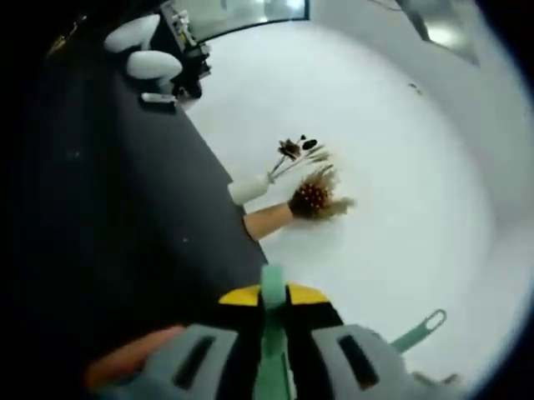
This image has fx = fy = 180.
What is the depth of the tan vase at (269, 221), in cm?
51.1
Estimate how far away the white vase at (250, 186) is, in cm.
55.6
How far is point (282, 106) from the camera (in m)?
0.814
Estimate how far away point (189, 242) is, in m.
0.155
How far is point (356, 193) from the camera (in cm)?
65.6
